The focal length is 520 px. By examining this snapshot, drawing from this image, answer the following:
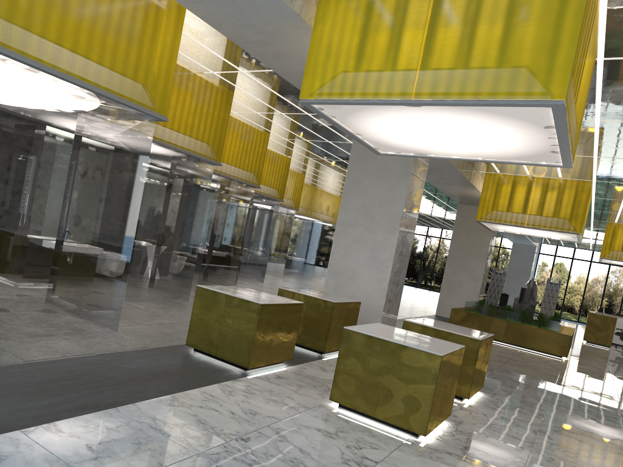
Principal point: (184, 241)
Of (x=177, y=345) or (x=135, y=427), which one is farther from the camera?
(x=177, y=345)

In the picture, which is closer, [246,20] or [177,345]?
[246,20]

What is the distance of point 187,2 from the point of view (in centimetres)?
765

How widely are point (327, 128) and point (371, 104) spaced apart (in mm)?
10115

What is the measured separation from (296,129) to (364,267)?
6.24m

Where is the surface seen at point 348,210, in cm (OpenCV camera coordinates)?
(427, -80, 1355)

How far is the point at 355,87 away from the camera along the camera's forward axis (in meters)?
6.80

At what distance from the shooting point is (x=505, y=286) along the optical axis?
42.2 m

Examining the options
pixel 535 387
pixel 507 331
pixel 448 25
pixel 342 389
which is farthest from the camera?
pixel 507 331

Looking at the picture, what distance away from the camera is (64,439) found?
480cm

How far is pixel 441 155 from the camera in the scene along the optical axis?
9056 mm

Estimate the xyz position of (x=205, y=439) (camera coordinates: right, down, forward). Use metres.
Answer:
(0.21, 2.06, 5.39)

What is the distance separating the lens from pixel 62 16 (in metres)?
7.23

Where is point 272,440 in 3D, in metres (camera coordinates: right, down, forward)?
(0.95, 2.19, 5.71)

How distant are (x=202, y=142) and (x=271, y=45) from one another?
16.5ft

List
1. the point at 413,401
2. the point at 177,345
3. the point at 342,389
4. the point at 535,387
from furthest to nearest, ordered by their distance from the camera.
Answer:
the point at 535,387
the point at 177,345
the point at 342,389
the point at 413,401

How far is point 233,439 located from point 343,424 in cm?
193

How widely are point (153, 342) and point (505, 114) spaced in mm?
6169

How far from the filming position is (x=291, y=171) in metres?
27.3

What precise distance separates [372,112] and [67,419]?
18.2 ft

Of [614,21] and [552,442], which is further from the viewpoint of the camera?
[552,442]

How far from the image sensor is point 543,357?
1674 cm

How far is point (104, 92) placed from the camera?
799cm
